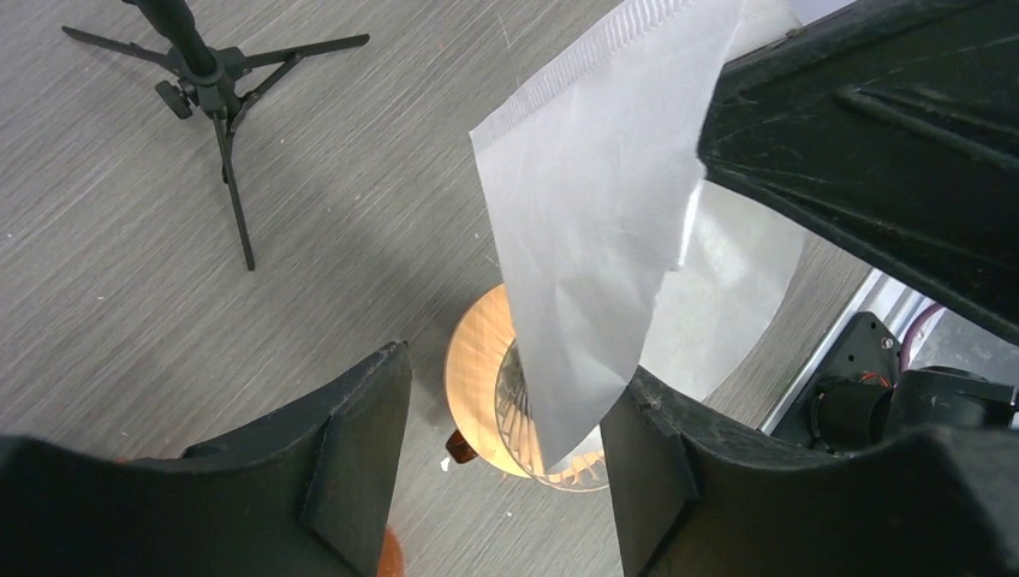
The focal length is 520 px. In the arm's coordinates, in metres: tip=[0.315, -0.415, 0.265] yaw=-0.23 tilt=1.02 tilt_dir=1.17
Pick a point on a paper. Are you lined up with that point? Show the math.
Paper: pixel (585, 147)
Where the gripper would land, going straight down: (500, 353)
Gap right in the picture ~ 0.006 m
Gap up in the picture ~ 0.044 m
Picture right, in the arm's axes = (cos(yaw), sin(yaw)) = (cos(-0.23), sin(-0.23)) = (0.974, -0.228)
Picture up, in the arm's axes = (-sin(yaw), cos(yaw)) = (0.228, 0.974)
Move = gap right * picture right + gap up * picture up = 0.006 * (0.974, -0.228) + 0.044 * (0.228, 0.974) = (0.016, 0.041) m
Target = tip + move = (0.315, -0.415) + (0.016, 0.041) = (0.331, -0.374) m
Length of the move = sqrt(0.016**2 + 0.041**2) = 0.044 m
Lined up (within 0.02 m)? 0.044 >= 0.02, so no
